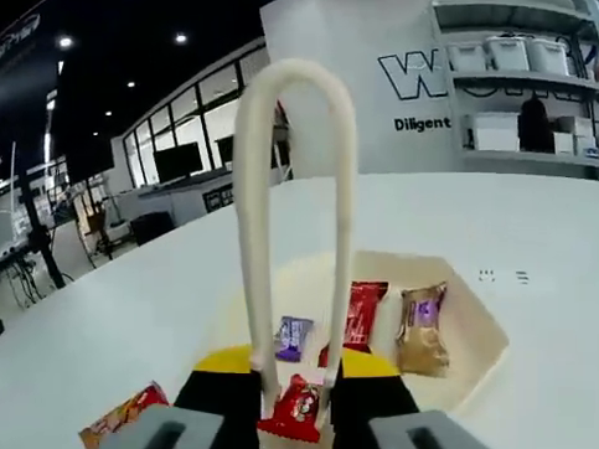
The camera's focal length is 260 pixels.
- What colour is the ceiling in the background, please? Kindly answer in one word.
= Black
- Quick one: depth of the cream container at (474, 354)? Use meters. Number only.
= 0.12
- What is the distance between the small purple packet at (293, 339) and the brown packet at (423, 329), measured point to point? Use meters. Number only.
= 0.09
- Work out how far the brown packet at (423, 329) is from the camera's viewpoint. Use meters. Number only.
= 0.15
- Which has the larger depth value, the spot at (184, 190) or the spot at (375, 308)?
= spot at (184, 190)
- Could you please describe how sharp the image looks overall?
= The image is somewhat soft and blurry, with little fine detail.
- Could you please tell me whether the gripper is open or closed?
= The gripper is mostly closed, with its tips around a small red packet.
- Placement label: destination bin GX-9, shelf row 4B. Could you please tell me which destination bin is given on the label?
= Bin GX-9
